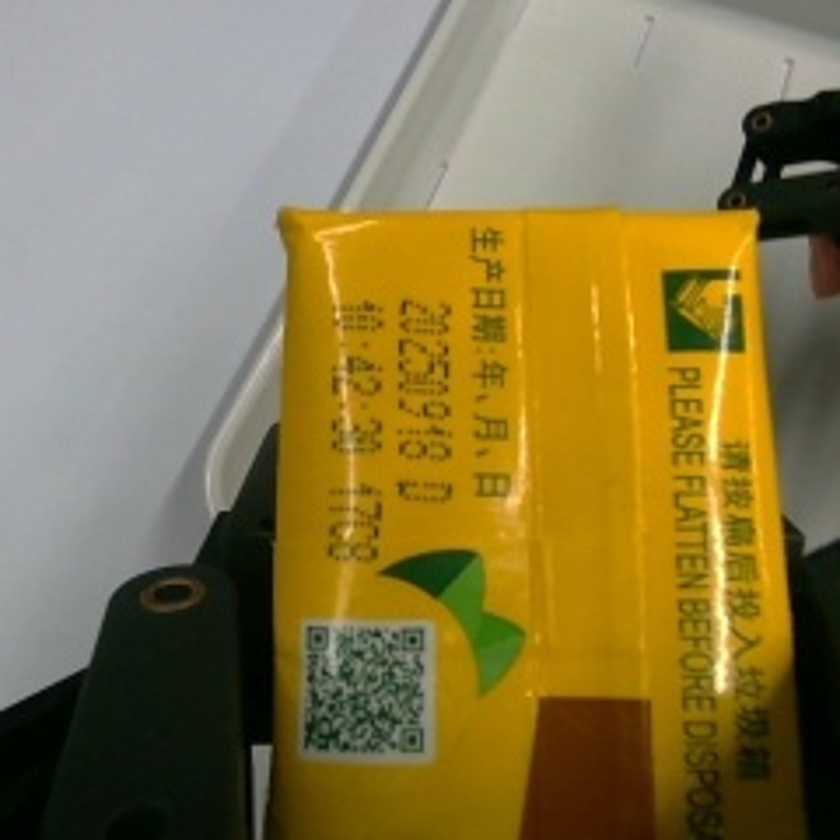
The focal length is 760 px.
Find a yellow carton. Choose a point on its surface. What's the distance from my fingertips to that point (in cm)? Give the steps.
Where the fingertips would meet: pixel (474, 470), depth ≈ 11.4 cm
Yellow carton: pixel (537, 610), depth ≈ 6.9 cm
Ahead = object depth - fingertip depth = 6.9 - 11.4 = -4.5 cm
Right of the fingertips ≈ 0.2 cm
Down from the fingertips ≈ 1.0 cm
Distance = √(ahead² + right² + down²) = √((-4.5)² + 0.2² + 1.0²) = 4.6 cm
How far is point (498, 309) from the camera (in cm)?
7.3
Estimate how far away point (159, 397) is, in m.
0.258
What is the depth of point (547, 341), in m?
0.073
